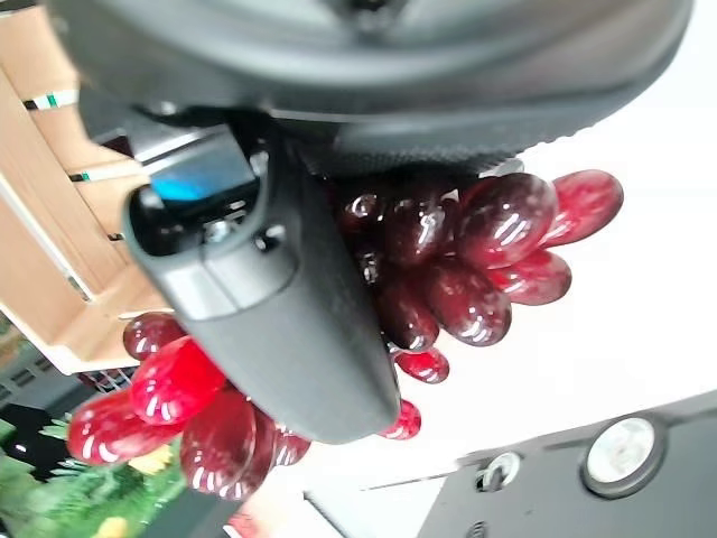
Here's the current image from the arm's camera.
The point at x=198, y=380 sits 9.5 centimeters from the camera.
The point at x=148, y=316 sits 11.7 centimeters from the camera.
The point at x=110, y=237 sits 41.5 centimeters from the camera.
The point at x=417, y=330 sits 10.3 centimeters from the camera.
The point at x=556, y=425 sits 83.1 centimeters from the camera.
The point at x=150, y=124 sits 5.3 centimeters from the camera.
